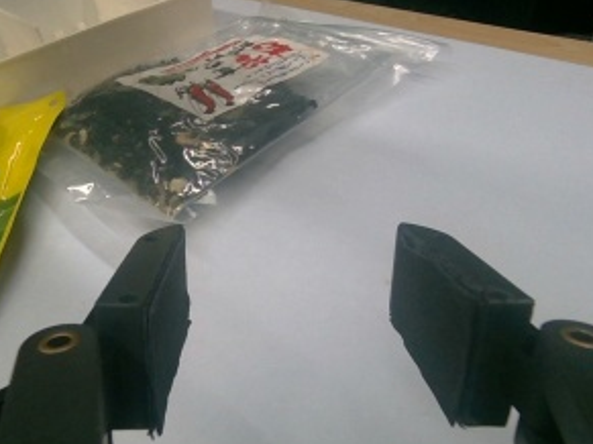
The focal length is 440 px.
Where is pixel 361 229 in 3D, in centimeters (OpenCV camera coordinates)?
(3.2, 0.4, 22.5)

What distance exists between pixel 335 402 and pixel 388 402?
0.061ft

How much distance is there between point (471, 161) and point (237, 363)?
17.5cm

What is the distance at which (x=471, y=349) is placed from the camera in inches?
2.94

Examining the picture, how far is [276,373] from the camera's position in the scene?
6.68 inches

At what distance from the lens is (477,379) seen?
7.6 centimetres

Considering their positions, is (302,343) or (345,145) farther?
(345,145)

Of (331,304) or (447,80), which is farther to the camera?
(447,80)

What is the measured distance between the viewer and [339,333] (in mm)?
182

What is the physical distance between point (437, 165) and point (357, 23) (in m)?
0.25

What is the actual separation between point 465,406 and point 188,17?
374 mm

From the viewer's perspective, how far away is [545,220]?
0.23 metres

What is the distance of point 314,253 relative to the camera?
0.702 feet

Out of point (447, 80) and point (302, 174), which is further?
point (447, 80)

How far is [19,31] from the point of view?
1.092 ft

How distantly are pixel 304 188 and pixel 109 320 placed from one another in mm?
189

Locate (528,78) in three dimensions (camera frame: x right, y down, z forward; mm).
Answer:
(161, -100, 327)

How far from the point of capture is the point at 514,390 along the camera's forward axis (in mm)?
76

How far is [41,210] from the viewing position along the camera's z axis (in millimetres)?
243

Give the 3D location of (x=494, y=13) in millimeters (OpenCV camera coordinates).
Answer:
(703, -750, 1664)

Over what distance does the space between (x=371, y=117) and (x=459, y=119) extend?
0.178 feet

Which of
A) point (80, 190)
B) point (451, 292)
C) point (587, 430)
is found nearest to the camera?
point (587, 430)

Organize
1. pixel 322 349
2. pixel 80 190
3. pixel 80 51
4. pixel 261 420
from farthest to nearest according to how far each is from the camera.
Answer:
pixel 80 51 → pixel 80 190 → pixel 322 349 → pixel 261 420
